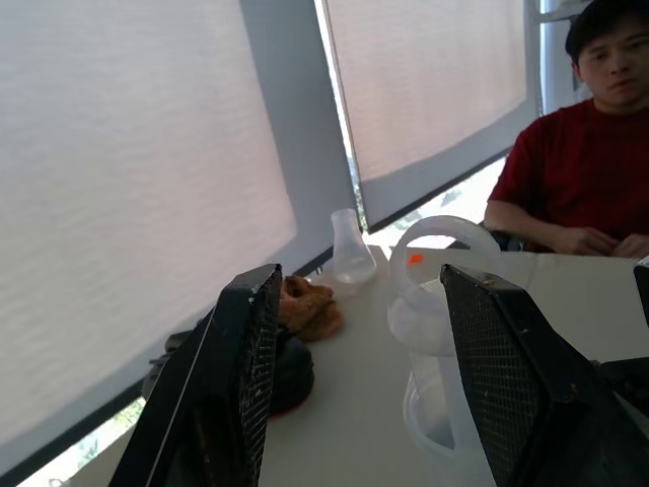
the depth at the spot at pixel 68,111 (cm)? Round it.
63cm
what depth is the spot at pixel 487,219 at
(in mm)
1224mm
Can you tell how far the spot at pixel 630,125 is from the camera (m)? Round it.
0.94m
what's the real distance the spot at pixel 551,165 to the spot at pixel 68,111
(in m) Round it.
1.09m
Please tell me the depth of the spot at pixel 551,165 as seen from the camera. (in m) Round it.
1.05m
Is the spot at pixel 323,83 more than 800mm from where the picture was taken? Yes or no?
yes
